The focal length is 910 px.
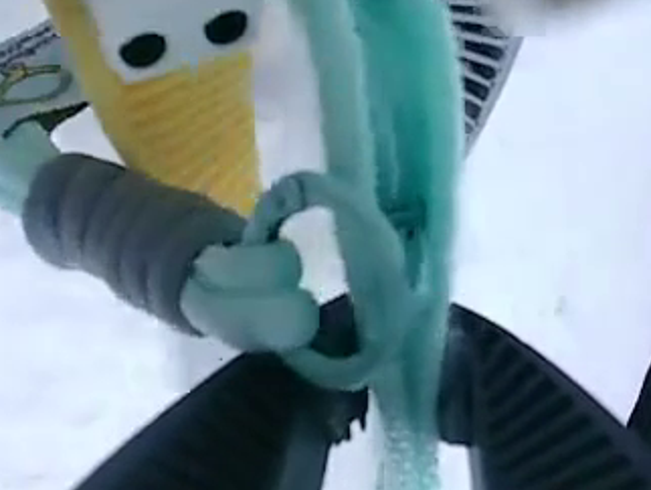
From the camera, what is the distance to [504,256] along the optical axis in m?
0.404

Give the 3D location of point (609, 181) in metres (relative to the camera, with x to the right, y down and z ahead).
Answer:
(0.139, -0.031, 0.434)

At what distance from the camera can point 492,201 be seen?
38.9 centimetres

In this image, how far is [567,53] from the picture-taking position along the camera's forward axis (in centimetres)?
39.1

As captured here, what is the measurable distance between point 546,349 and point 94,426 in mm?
225

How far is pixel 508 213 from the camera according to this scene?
1.299 ft

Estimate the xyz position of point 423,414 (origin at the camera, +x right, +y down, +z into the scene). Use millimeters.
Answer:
(14, 25, 133)

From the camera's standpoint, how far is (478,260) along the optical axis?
1.295ft

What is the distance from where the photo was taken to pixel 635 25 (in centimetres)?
41.5

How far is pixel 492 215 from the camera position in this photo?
39.1 cm

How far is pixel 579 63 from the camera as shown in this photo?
39.7 cm

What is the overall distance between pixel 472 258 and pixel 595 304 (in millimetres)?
101

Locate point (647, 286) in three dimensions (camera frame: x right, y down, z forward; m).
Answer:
(0.174, 0.023, 0.479)

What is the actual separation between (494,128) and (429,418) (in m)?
0.262

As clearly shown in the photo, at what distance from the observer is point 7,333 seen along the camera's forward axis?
0.290m
